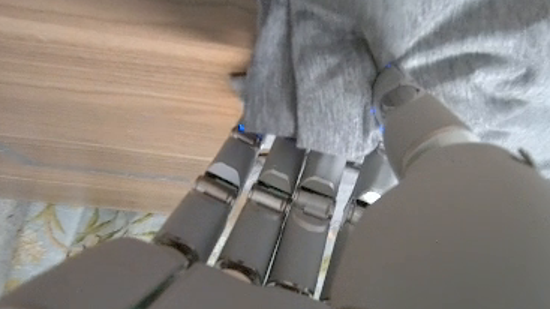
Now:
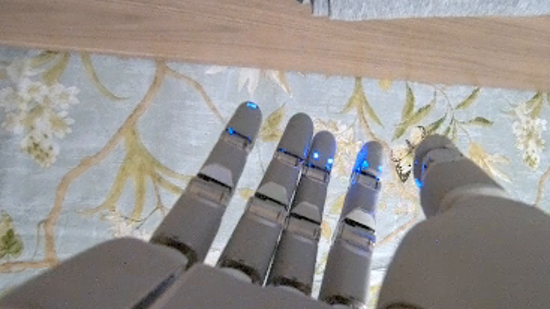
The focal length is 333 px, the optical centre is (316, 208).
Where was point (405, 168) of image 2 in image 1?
hidden
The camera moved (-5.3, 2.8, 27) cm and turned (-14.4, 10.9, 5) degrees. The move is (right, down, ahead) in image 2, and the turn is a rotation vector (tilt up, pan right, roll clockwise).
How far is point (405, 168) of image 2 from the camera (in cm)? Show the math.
Match in image 1: hidden, so can't triangulate
Estimated depth ≈ 47.6 cm
